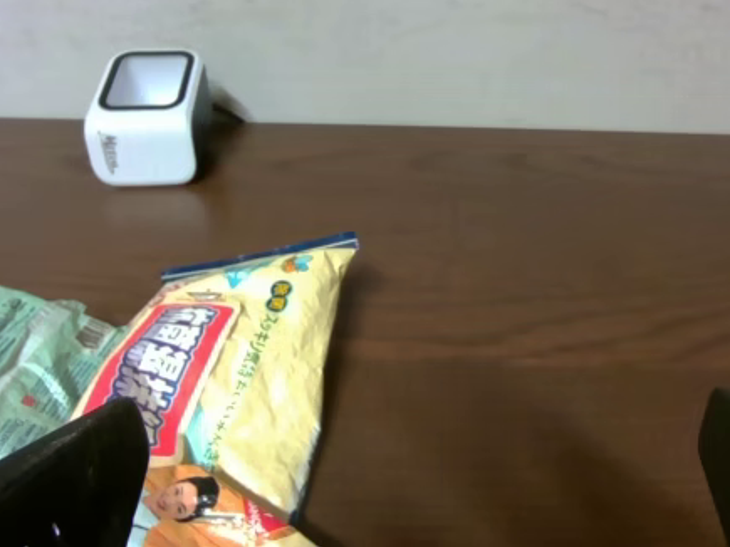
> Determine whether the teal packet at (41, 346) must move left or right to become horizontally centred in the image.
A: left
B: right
B
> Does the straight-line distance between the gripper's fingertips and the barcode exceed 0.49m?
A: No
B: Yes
A
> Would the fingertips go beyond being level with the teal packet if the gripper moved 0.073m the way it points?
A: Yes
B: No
B
